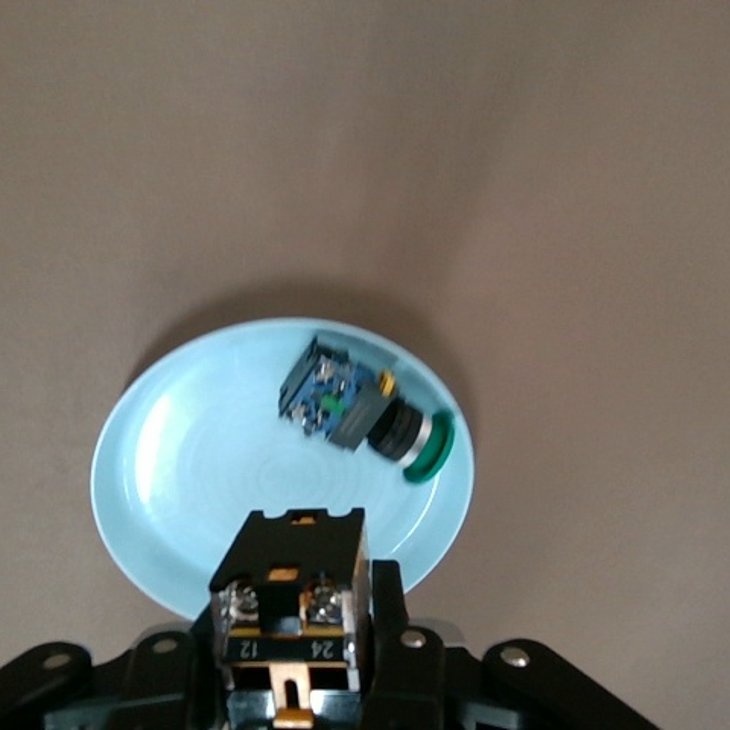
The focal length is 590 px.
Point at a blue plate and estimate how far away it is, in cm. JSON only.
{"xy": [196, 447], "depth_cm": 28.9}
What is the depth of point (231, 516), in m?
0.310
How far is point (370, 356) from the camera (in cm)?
26.8
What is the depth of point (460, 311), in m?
0.278
